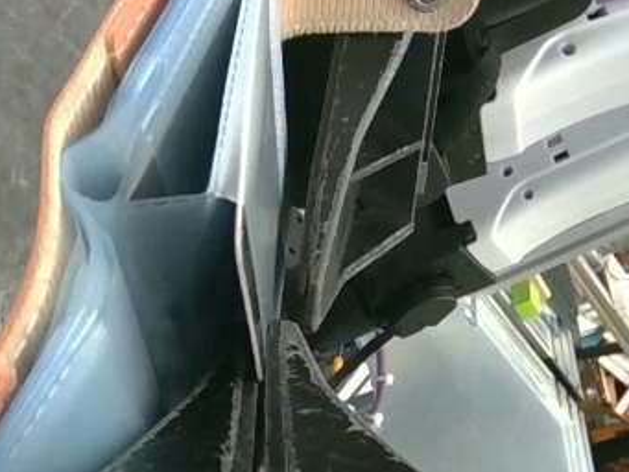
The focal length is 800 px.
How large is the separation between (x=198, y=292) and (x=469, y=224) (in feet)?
1.163

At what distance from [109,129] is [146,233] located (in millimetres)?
13

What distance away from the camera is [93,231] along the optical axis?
8.9 centimetres

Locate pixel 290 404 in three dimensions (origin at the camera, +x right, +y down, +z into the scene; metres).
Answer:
(-0.003, 0.021, 0.099)

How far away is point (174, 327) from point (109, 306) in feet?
0.056

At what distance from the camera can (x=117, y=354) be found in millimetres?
92

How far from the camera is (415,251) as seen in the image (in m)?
0.460

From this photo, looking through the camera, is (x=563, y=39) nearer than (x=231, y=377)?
No

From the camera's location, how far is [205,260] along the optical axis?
0.106m

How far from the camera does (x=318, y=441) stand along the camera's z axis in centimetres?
8.8

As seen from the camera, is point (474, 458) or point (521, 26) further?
point (474, 458)

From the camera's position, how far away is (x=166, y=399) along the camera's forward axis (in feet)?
0.348

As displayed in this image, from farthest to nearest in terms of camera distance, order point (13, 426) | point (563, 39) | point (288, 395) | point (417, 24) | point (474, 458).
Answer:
point (474, 458), point (563, 39), point (417, 24), point (288, 395), point (13, 426)

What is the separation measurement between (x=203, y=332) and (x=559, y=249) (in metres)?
0.389

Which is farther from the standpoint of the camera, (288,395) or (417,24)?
(417,24)

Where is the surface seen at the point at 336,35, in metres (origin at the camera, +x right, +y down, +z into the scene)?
(0.005, -0.047, 0.189)

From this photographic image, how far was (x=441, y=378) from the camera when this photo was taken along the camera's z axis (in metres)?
0.719

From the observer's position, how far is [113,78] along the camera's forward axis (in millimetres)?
98

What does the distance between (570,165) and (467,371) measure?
0.395m

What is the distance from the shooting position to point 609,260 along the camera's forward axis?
1.494 metres

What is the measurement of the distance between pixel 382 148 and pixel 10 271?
223 millimetres

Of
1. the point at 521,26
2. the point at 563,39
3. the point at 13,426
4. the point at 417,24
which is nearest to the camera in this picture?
the point at 13,426

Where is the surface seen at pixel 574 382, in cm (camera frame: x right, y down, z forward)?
(34.1, 19.3, 106.6)
